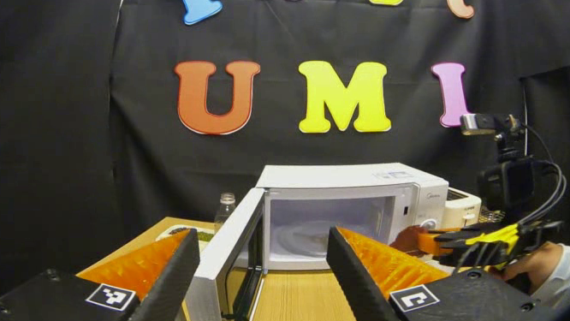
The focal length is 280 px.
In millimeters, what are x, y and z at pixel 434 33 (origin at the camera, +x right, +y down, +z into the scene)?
(615, -539, 867)

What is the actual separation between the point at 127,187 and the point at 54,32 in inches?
26.48

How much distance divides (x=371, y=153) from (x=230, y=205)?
57.6 centimetres

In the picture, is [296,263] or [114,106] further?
[114,106]

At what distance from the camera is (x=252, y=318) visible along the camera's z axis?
1.317ft

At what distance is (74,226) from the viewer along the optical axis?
26.95 inches

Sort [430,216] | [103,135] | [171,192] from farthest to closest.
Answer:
[171,192]
[103,135]
[430,216]

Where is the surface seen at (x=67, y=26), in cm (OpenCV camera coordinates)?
(-69.8, -44.3, 55.8)

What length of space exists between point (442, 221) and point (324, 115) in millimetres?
551

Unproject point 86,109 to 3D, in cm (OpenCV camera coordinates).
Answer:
(-64.9, -15.6, 71.3)

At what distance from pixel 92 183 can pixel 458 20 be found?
1607mm

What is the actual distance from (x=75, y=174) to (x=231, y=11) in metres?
0.86

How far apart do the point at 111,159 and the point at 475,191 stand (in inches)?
54.73

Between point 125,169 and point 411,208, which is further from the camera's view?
point 125,169

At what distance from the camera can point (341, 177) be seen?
593 millimetres

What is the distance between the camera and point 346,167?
0.72 metres

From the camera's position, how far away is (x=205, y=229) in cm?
77.7

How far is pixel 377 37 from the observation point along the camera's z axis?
0.89 m

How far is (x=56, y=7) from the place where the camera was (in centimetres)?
49.4

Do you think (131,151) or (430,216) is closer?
(430,216)

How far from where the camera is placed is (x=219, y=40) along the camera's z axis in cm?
86.6

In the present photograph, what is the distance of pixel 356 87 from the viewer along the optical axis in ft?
2.99

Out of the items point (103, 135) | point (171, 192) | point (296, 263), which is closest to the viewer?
point (296, 263)
